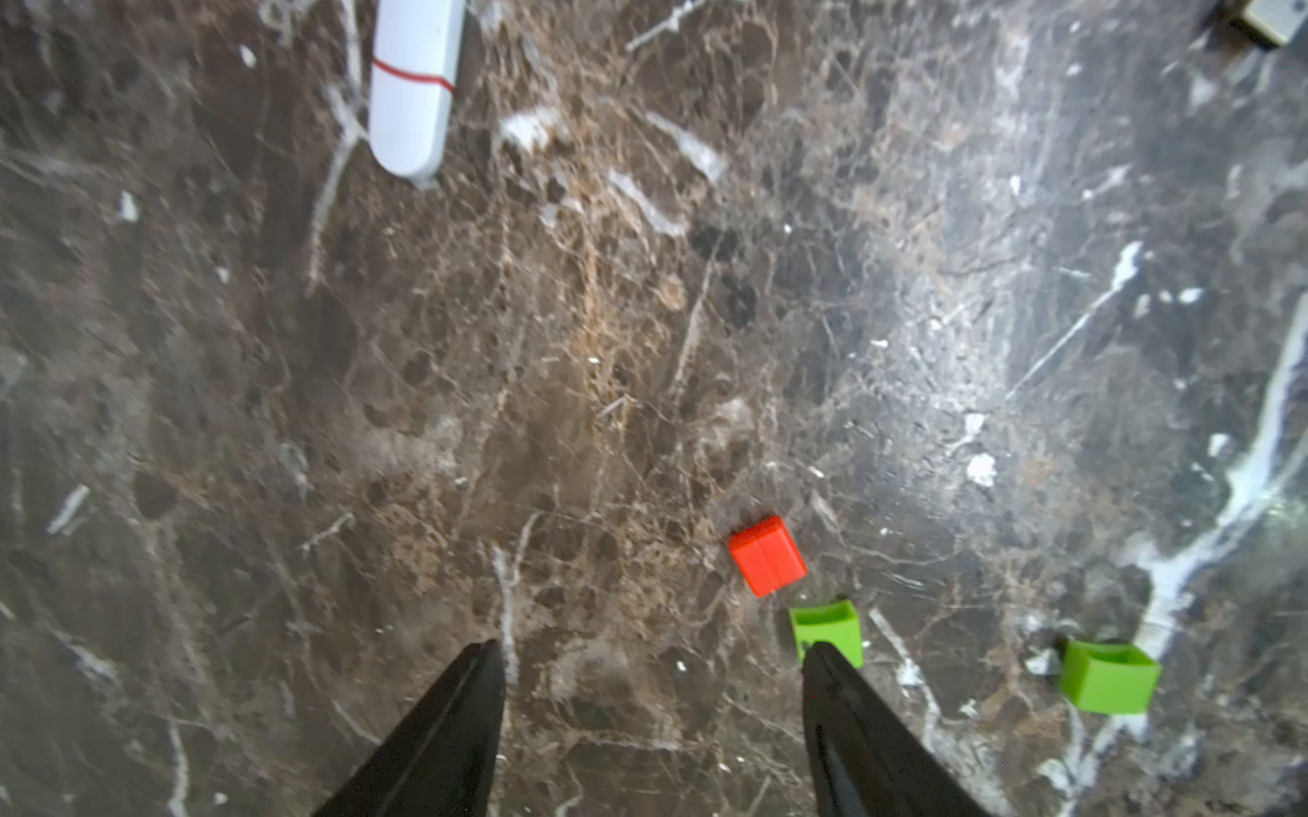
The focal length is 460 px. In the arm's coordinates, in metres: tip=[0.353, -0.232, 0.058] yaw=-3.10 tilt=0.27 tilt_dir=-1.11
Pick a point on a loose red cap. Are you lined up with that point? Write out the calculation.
Loose red cap: pixel (769, 556)
Going straight down, the gripper lands at: (665, 549)
Gap right in the picture ≈ 0.029 m
Gap up in the picture ≈ 0.004 m
Picture right, in the arm's axes = (cos(yaw), sin(yaw)) = (cos(-3.10), sin(-3.10)) = (-0.999, -0.042)
Picture up, in the arm's axes = (-sin(yaw), cos(yaw)) = (0.042, -0.999)
Move = gap right · picture right + gap up · picture up = 0.029 · (-0.999, -0.042) + 0.004 · (0.042, -0.999) = (-0.029, -0.005) m
Goal = tip + move = (0.353, -0.232) + (-0.029, -0.005) = (0.324, -0.237) m
Distance to move = √((-0.029)² + (-0.005)²) = 0.029 m
Lined up (within 0.02 m)? 0.029 ≥ 0.02, so no
